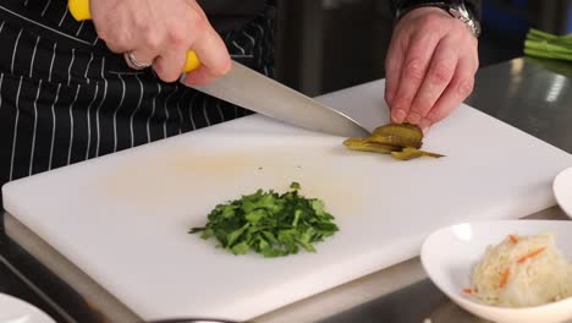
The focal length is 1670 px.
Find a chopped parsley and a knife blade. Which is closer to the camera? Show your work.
Chopped parsley: at (269, 223), depth ≈ 137.5 cm
Knife blade: at (278, 103), depth ≈ 161.0 cm
Compare the depths: 137.5 < 161.0
Answer: chopped parsley
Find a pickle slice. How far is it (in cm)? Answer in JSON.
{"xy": [369, 146], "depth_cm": 156.4}
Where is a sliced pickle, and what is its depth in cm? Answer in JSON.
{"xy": [413, 153], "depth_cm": 155.1}
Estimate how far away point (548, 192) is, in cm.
149.9
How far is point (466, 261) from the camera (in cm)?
134.5
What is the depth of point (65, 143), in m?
1.77
